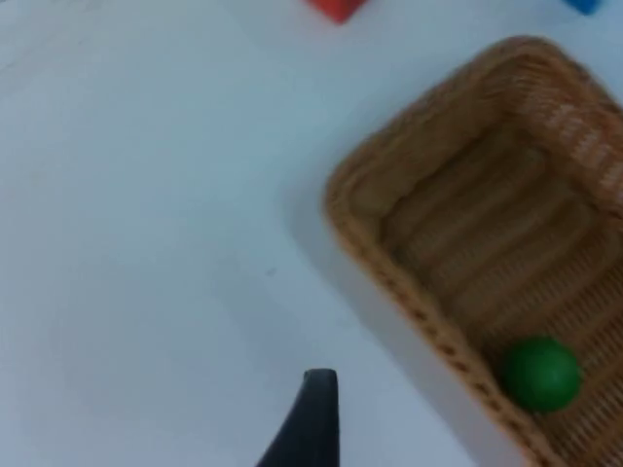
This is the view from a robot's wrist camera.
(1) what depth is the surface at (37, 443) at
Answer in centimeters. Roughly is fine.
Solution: 39
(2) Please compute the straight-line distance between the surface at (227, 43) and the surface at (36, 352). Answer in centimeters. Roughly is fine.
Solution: 26
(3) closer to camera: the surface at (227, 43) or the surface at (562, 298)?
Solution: surface at (562, 298)
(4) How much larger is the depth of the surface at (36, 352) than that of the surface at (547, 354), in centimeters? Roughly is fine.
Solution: 6
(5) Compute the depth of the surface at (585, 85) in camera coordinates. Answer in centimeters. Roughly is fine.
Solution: 37
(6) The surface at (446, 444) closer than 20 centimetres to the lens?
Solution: No
